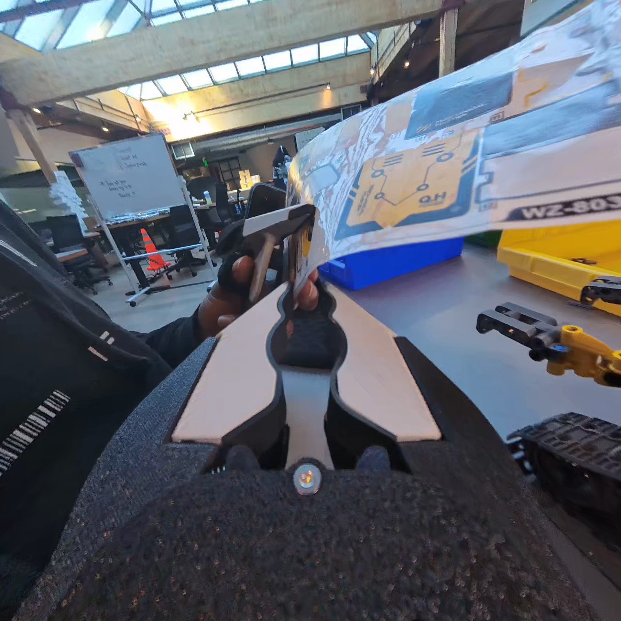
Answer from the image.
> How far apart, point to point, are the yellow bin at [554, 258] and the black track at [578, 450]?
307 mm
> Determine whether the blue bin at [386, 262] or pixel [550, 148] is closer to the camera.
Pixel [550, 148]
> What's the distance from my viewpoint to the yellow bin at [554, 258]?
335 mm
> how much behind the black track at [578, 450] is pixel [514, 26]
4601 mm
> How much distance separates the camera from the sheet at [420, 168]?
108 mm
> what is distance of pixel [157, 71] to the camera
4291 mm
